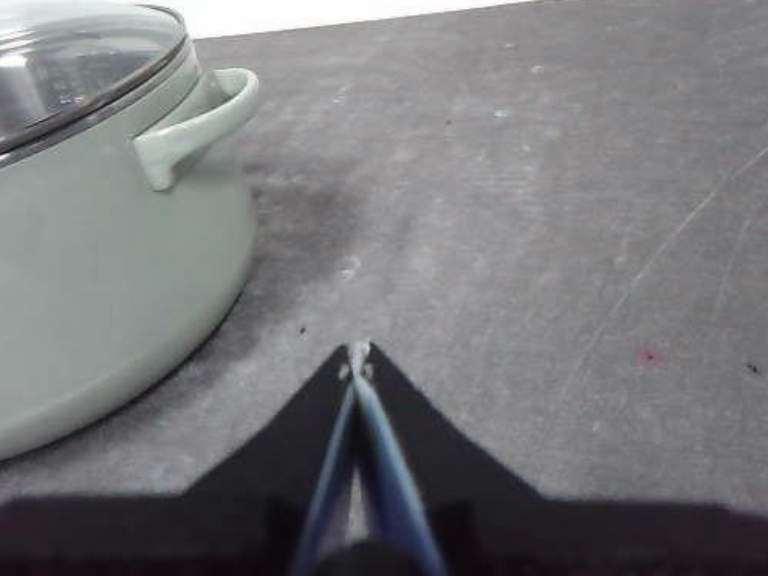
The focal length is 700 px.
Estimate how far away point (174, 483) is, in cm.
28.2
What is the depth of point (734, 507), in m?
0.228
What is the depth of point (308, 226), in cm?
43.4
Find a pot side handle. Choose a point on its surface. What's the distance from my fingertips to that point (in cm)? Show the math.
Where the fingertips would meet: at (356, 361), depth ≈ 13.4 cm
Pot side handle: at (168, 143), depth ≈ 27.4 cm
Forward = object depth − fingertip depth = 27.4 − 13.4 = 14.0 cm
Right of the fingertips ≈ -7.4 cm
Down from the fingertips ≈ -5.9 cm
Straight-line distance = √(forward² + right² + down²) = √(14.0² + (-7.4)² + (-5.9)²) = 16.9 cm
